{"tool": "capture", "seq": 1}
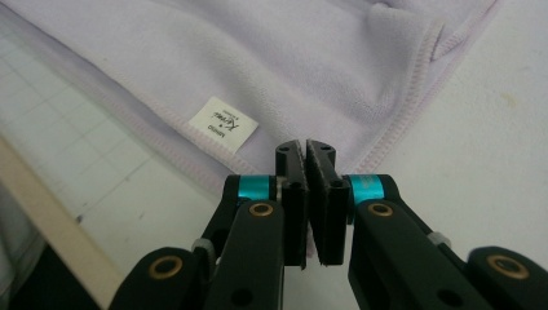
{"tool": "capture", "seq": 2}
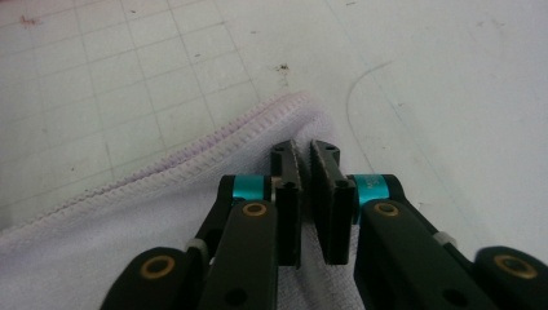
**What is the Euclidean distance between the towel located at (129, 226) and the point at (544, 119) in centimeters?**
18.4

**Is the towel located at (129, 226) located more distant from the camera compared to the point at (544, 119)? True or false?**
False.

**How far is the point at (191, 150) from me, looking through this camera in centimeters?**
10.3

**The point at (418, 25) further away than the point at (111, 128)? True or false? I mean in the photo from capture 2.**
True.

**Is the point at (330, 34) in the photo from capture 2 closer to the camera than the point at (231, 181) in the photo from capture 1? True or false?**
False.

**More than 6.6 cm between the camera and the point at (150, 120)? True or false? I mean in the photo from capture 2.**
True.

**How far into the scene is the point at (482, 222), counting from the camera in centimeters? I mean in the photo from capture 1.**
12.1

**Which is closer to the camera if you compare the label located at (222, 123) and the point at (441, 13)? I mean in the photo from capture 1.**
label located at (222, 123)

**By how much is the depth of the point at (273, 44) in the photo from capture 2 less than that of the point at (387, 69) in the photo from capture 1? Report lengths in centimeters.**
2.5

